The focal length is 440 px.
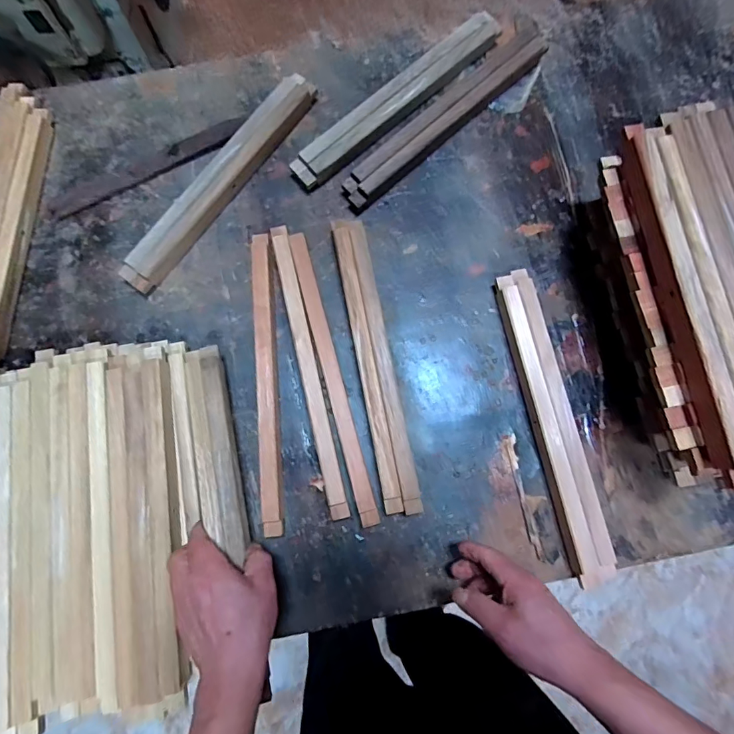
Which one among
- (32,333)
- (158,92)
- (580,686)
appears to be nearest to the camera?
(580,686)

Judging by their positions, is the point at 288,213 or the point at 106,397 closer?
the point at 106,397

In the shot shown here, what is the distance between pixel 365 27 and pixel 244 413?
1721 millimetres

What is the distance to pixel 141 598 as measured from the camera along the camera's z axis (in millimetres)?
437

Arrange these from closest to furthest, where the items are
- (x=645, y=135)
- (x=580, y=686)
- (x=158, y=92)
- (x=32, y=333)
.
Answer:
(x=580, y=686) < (x=645, y=135) < (x=32, y=333) < (x=158, y=92)

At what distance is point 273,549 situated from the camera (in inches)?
19.70

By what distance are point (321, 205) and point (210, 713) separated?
1.801 feet

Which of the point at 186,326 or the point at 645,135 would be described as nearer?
the point at 645,135

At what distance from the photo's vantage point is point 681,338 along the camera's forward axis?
42.0cm

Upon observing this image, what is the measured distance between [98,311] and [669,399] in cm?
66.1

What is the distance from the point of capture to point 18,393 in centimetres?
47.9

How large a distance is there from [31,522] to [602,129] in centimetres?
84.7

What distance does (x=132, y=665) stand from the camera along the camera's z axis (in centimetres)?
42.4

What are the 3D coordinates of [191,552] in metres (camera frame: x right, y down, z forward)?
(-0.168, 0.177, 0.422)

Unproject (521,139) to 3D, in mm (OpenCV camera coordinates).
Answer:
(213, -313, 609)

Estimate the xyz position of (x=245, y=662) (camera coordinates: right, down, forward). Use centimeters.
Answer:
(-9.9, 24.1, 35.9)

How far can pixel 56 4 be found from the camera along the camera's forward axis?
0.959 metres

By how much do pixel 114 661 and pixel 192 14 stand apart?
6.042 feet

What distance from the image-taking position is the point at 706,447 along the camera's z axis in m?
0.408

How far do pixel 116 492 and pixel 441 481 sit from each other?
0.354 metres

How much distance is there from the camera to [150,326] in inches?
22.02

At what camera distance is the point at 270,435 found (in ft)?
1.646
